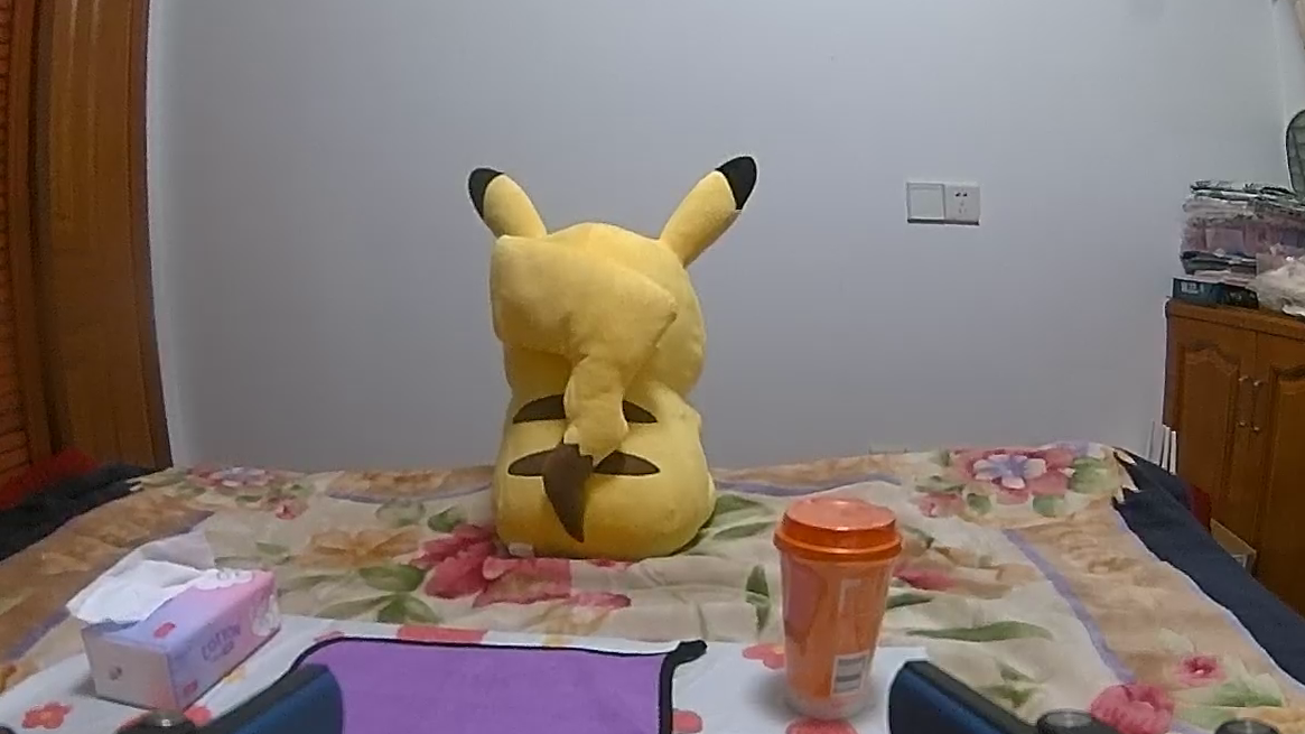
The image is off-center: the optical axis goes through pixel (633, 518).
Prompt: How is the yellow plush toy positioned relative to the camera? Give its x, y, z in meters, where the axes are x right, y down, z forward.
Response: (-0.028, -0.163, 0.794)

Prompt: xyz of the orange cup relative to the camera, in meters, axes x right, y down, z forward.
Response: (0.128, 0.042, 0.484)

